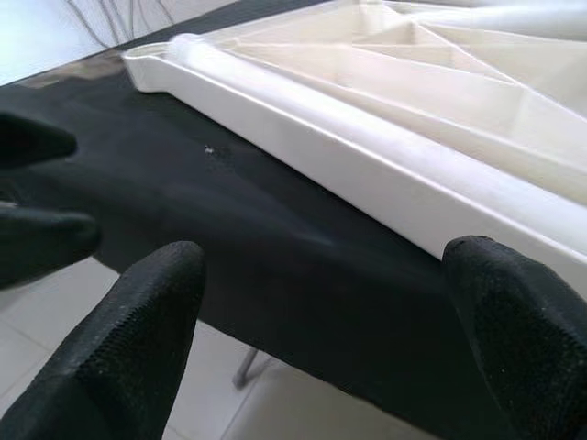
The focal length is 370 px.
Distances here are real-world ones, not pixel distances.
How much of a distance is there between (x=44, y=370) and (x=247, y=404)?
857 mm

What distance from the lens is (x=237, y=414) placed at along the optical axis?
805mm

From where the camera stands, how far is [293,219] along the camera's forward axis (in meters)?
0.190

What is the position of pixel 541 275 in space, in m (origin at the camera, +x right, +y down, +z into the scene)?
(0.046, 0.011, 0.070)

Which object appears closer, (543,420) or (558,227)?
(543,420)

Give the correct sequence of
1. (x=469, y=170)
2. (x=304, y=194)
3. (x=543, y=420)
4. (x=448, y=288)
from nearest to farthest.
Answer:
(x=543, y=420) → (x=448, y=288) → (x=469, y=170) → (x=304, y=194)

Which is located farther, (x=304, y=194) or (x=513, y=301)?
(x=304, y=194)

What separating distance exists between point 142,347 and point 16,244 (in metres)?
0.092

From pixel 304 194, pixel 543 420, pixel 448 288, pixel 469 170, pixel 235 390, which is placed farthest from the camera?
pixel 235 390

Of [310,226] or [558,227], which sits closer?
[558,227]

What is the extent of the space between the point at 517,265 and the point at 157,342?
7.2 centimetres

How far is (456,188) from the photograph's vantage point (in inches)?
5.53

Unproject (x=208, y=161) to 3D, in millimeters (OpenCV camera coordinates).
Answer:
(-55, -34, 230)

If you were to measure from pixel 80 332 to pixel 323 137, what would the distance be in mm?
138

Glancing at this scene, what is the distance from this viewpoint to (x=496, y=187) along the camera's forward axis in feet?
0.448

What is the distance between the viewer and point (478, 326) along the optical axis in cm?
8.2

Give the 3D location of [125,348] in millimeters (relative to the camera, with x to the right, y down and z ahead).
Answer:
(-29, 22, 62)

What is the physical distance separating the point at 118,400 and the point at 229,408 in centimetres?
85.6

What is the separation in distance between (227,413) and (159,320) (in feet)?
2.793

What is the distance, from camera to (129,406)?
62 mm

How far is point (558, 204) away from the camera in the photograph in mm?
129

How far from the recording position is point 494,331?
0.076 meters

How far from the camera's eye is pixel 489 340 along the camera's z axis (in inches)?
3.09
